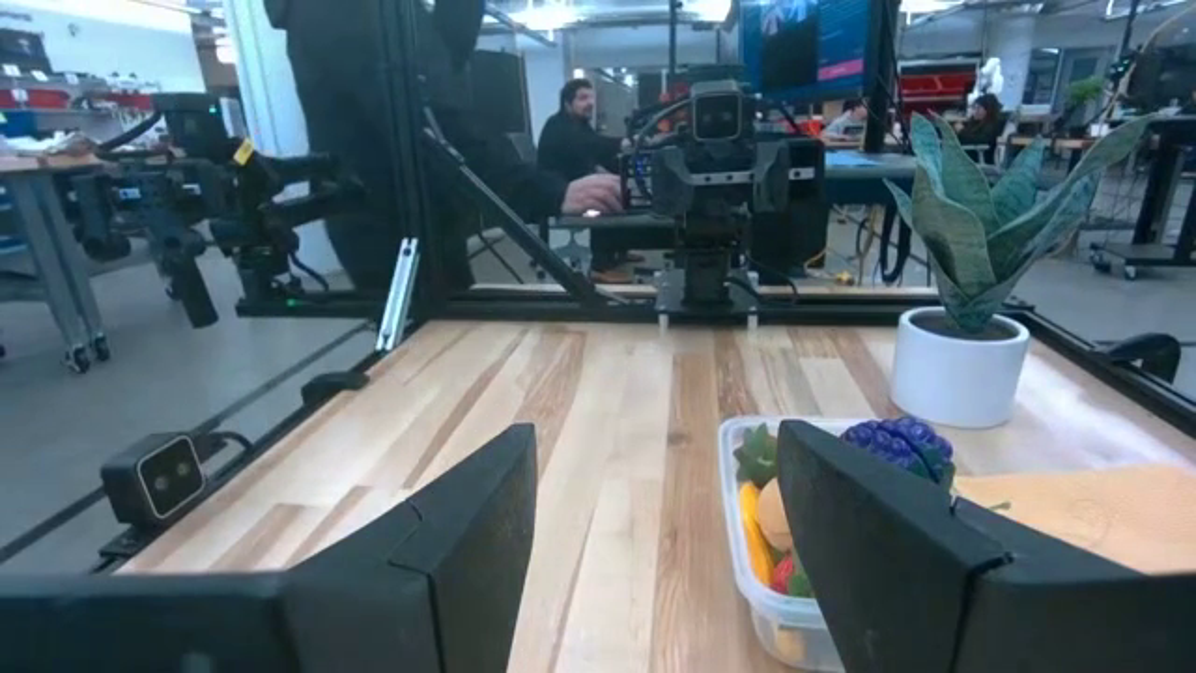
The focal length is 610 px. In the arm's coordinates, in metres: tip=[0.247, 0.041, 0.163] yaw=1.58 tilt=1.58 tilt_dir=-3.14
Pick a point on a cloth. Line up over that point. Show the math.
Cloth: pixel (1118, 513)
Where the gripper would land: below the picture
Offset right in the picture ≈ 0.289 m
Offset up in the picture ≈ 0.193 m
Picture right, in the arm's axes = (cos(yaw), sin(yaw)) = (cos(1.58), sin(1.58)) = (-0.009, 1.000)
Picture up, in the arm's axes = (-sin(yaw), cos(yaw)) = (-1.000, -0.009)
Move = offset right × picture right + offset up × picture up = 0.289 × (-0.009, 1.000) + 0.193 × (-1.000, -0.009) = (-0.196, 0.287) m
Target = tip + move = (0.247, 0.041) + (-0.196, 0.287) = (0.051, 0.328) m
Distance to move = √((-0.196)² + 0.287²) = 0.348 m
Lined up to begin with (within 0.02 m)? 0.348 ≥ 0.02, so no
